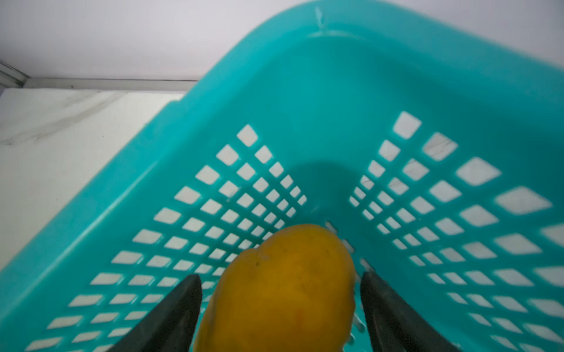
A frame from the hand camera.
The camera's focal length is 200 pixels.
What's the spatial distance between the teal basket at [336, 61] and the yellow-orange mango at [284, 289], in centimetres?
Close to 8.4 centimetres.
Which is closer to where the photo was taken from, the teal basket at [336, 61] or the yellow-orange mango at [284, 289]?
It looks like the teal basket is nearer.
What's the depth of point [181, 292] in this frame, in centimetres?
It's about 8.0 centimetres away.
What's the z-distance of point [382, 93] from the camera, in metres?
I'd estimate 0.061 metres.
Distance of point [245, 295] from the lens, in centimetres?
The camera is 8.6 centimetres from point [245, 295].
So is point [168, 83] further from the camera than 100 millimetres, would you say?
yep
